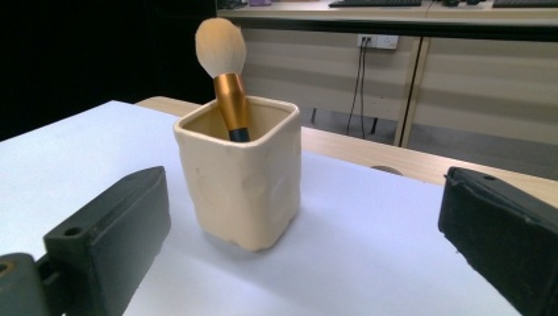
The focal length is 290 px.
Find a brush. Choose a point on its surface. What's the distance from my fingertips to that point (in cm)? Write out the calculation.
Where the fingertips would meet: pixel (301, 174), depth ≈ 11.2 cm
Brush: pixel (220, 41), depth ≈ 22.7 cm
Forward = object depth - fingertip depth = 22.7 - 11.2 = 11.5 cm
Right of the fingertips ≈ -5.5 cm
Down from the fingertips ≈ -9.9 cm
Total distance = sqrt(forward^2 + right^2 + down^2) = sqrt(11.5^2 + (-5.5)^2 + (-9.9)^2) = 16.1 cm
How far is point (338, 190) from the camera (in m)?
0.311
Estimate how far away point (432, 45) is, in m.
1.190
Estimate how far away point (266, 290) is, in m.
0.215
